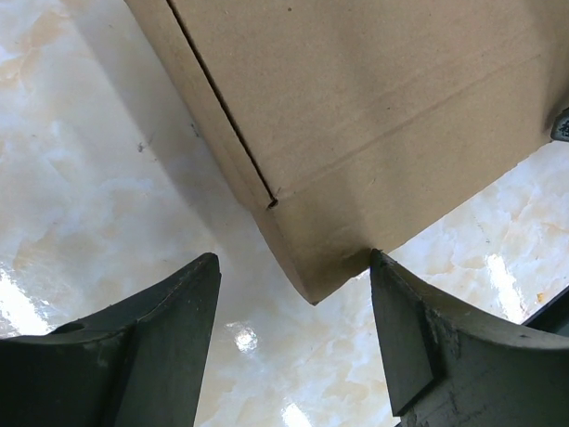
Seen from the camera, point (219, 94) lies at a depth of 0.11 metres.
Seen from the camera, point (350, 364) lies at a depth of 0.19 metres.
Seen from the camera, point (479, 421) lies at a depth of 0.06 metres.
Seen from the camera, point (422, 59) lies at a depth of 0.13 metres.
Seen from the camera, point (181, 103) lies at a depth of 0.16 metres.
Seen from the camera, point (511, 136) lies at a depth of 0.16 metres.
